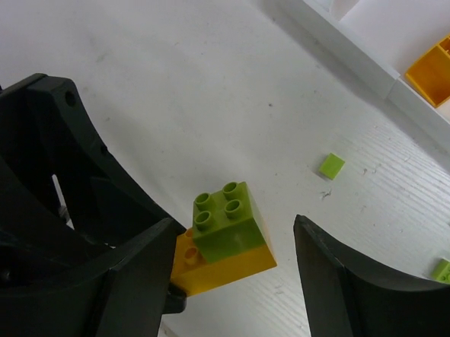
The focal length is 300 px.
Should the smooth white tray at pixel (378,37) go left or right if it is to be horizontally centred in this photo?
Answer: Left
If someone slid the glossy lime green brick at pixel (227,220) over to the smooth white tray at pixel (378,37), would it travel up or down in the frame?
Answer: Up
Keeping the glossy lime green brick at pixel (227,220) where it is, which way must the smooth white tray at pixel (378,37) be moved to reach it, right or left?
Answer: Left
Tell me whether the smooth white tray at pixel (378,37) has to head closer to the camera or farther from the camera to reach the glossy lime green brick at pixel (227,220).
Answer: Closer
